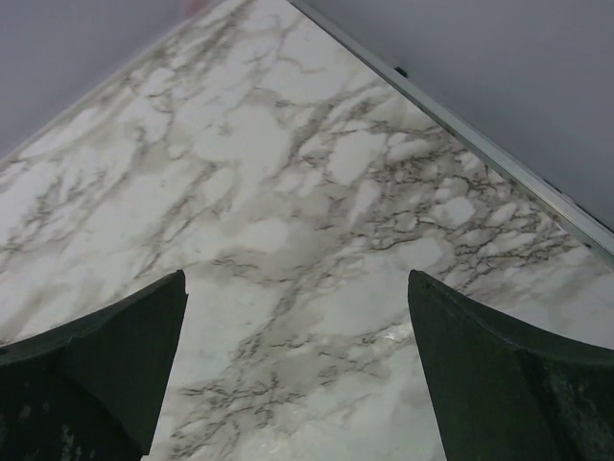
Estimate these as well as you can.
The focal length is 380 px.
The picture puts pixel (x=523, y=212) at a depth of 27 centimetres.
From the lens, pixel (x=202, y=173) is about 35 centimetres away.
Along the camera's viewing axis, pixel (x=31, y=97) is 42 centimetres out.
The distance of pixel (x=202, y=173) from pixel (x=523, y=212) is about 27 centimetres.
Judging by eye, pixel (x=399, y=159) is 31 centimetres from the camera.
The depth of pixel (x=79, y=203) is 38 centimetres.
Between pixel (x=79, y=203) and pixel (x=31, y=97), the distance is 15 centimetres.
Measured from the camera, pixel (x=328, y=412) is 26 centimetres away.
